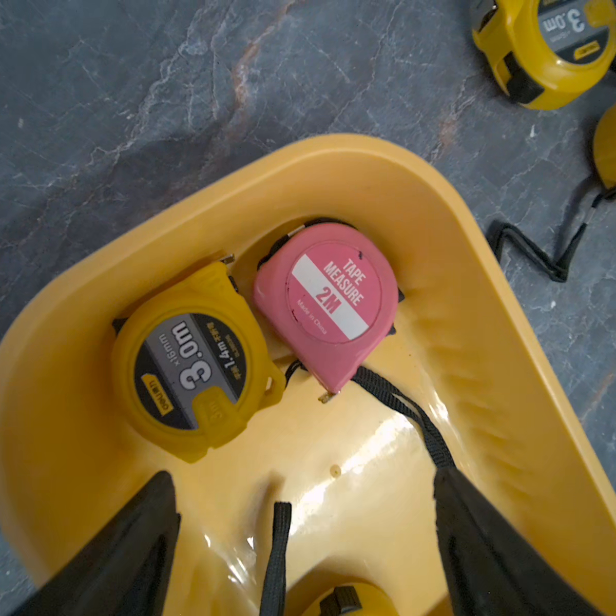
- tool-frame up/down offset to the pink tape measure at [329, 302] (millimeters): 19 up
- fingertip plane to the pink tape measure at [329, 302] (millimeters): 70
- the pink tape measure at [329, 302] side relative to gripper (left/right): right
